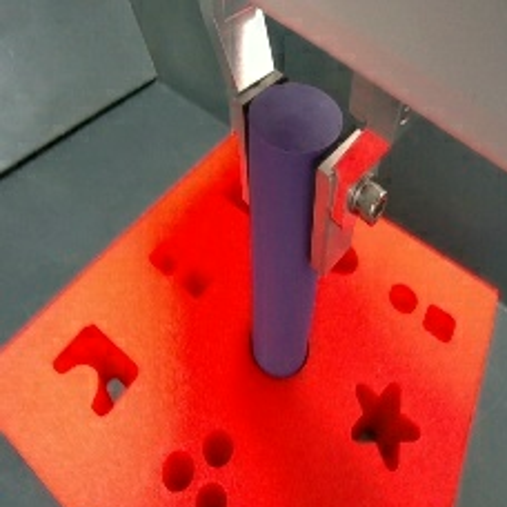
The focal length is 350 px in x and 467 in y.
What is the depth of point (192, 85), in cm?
41.0
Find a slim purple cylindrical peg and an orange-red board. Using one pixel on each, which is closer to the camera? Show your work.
Slim purple cylindrical peg: pixel (292, 125), depth ≈ 11.9 cm
Orange-red board: pixel (205, 459), depth ≈ 17.3 cm
Compare the depths: 11.9 < 17.3
Closer: slim purple cylindrical peg
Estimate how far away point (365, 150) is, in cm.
11.3
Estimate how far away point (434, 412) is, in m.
0.19
